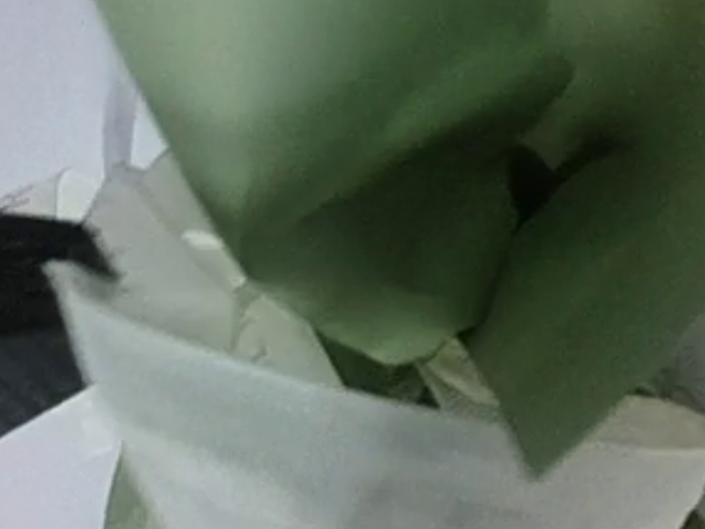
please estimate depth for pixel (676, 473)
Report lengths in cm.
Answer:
about 8.0 centimetres
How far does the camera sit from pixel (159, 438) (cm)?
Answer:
about 7.4 centimetres
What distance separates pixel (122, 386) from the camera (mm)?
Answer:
about 75 millimetres
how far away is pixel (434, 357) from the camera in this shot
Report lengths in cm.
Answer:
about 10.0 centimetres
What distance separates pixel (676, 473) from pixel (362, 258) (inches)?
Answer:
about 1.6 inches
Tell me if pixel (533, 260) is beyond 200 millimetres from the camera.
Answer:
no
